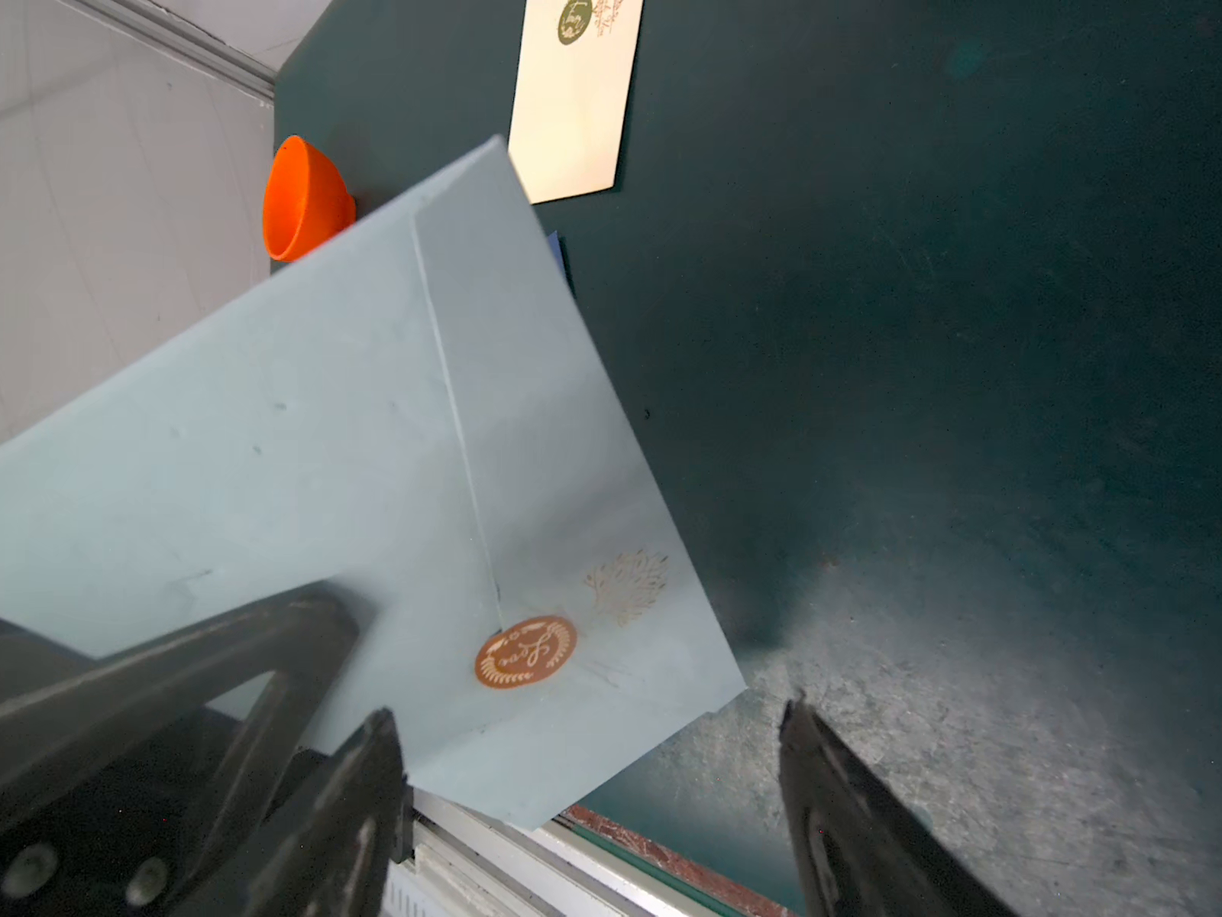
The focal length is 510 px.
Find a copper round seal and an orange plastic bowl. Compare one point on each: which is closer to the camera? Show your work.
Copper round seal: at (523, 654), depth ~ 14.9 cm
Orange plastic bowl: at (309, 208), depth ~ 47.8 cm
Compare the depths: 14.9 < 47.8
Closer to the camera: copper round seal
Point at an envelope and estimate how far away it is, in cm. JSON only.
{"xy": [376, 434], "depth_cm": 9.7}
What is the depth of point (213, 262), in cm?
65.7
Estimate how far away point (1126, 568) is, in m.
0.169
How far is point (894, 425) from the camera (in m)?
0.213
